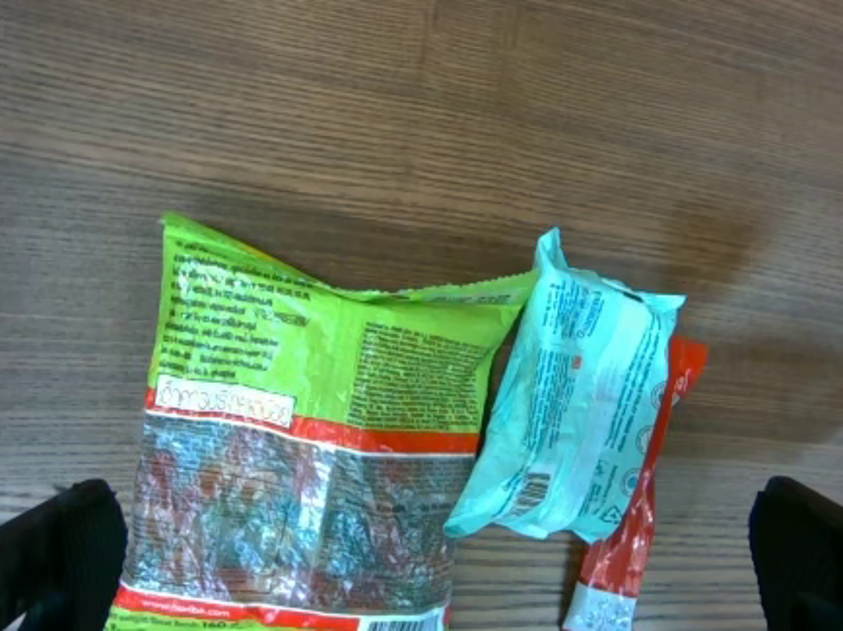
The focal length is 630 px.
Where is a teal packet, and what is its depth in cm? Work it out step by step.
Pixel: (552, 482)
Opposite edges: (530, 535), (614, 280)
Size in the image = √((614 − 530)² + (535 − 280)²) = 268 px
True size ≈ 11.0 cm
Distance = focal length × true size / size in the image = 630 × 11.0 / 268 = 25.9 cm
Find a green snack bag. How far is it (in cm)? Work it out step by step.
Pixel: (315, 395)
Opposite edges: (144, 427), (469, 473)
Size in the image = √((469 − 144)² + (473 − 427)²) = 328 px
True size ≈ 12.3 cm
Distance = focal length × true size / size in the image = 630 × 12.3 / 328 = 23.6 cm
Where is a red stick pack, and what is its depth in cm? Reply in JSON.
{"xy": [614, 567], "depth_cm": 28.3}
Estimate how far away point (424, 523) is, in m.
0.243
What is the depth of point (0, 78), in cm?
22.4
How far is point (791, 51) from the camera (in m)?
0.314
